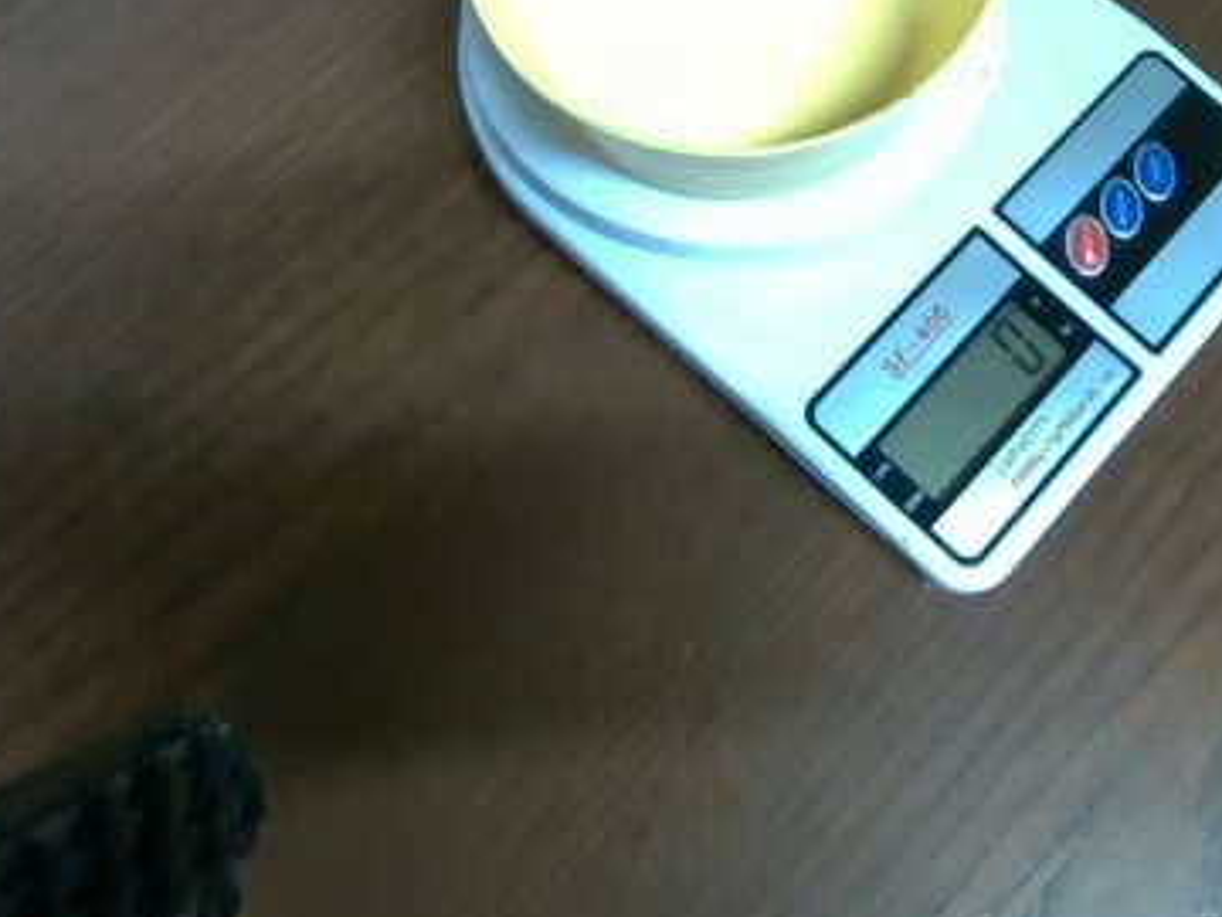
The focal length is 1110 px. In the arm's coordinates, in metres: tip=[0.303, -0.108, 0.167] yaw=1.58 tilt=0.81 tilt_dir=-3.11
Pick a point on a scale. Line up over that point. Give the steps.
Scale: pixel (945, 310)
Spot straight below the gripper: (784, 788)
Offset right in the image ~ 0.040 m
Offset up in the image ~ 0.111 m
Image right, in the arm's axes = (cos(yaw), sin(yaw)) = (cos(1.58), sin(1.58)) = (-0.009, 1.000)
Image up, in the arm's axes = (-sin(yaw), cos(yaw)) = (-1.000, -0.009)
Move = offset right * image right + offset up * image up = 0.040 * (-0.009, 1.000) + 0.111 * (-1.000, -0.009) = (-0.111, 0.039) m
Goal = tip + move = (0.303, -0.108) + (-0.111, 0.039) = (0.192, -0.069) m
Distance to move = sqrt((-0.111)**2 + 0.039**2) = 0.118 m
Lined up before the move (within 0.02 m)? 0.118 >= 0.02, so no
